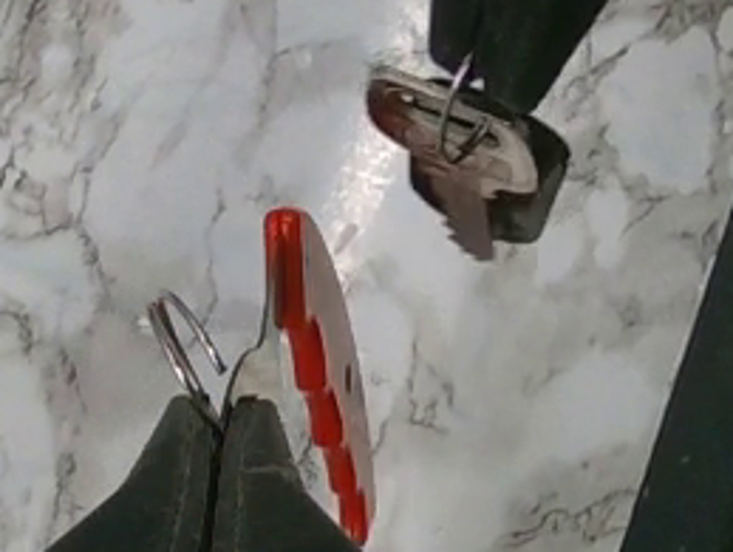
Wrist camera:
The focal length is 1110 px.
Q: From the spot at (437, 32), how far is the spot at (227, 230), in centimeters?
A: Roughly 25.3 cm.
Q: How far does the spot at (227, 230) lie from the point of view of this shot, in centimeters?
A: I'd say 37.2 cm.
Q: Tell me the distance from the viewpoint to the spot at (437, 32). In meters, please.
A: Roughly 0.125 m from the viewpoint.
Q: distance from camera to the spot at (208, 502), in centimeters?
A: About 10.5 cm from the camera.
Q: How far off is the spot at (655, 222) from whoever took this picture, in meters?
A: Its depth is about 0.367 m.
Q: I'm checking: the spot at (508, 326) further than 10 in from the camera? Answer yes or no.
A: yes
